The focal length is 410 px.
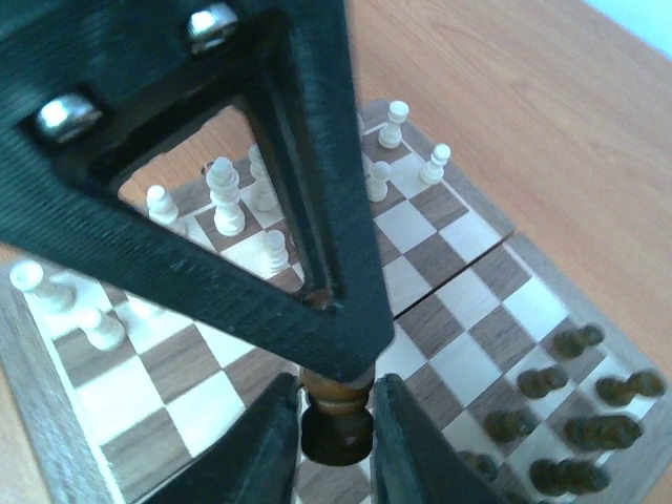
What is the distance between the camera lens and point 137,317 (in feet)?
0.70

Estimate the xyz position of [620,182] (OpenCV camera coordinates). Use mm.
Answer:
(240, -57, 344)

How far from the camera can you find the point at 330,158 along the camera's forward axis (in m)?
0.07

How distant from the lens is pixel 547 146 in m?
0.35

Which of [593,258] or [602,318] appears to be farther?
[593,258]

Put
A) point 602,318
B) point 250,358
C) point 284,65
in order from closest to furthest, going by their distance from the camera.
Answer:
point 284,65 < point 250,358 < point 602,318

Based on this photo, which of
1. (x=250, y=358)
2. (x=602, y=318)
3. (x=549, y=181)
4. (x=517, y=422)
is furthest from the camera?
(x=549, y=181)

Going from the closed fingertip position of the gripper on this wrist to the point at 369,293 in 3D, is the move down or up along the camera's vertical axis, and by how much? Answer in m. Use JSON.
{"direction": "up", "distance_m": 0.024}

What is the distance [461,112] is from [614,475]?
0.28 meters

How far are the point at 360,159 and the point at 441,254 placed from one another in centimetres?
19.6

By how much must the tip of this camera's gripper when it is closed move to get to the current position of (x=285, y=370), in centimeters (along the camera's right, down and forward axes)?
(-2.7, 2.9, 11.4)

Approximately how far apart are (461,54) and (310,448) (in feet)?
1.36

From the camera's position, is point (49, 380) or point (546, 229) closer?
point (49, 380)

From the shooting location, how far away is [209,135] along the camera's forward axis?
309 millimetres

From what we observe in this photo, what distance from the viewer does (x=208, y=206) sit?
0.824 ft

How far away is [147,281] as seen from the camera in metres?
0.06

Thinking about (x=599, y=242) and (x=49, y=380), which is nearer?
(x=49, y=380)

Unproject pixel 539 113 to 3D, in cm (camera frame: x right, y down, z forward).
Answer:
(18.6, -12.5, 37.3)

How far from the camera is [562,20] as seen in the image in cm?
45.7

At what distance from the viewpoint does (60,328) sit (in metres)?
0.20

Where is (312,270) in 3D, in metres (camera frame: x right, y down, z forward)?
(-0.005, 0.005, 0.092)

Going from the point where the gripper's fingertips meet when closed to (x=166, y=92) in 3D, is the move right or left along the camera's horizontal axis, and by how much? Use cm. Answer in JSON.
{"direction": "left", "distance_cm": 2.6}

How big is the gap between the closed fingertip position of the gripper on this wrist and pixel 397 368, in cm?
12.9

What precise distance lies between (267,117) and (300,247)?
29mm

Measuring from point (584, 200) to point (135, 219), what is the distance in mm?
358

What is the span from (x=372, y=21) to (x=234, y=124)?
19.7 centimetres

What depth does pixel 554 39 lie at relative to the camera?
43.6 centimetres
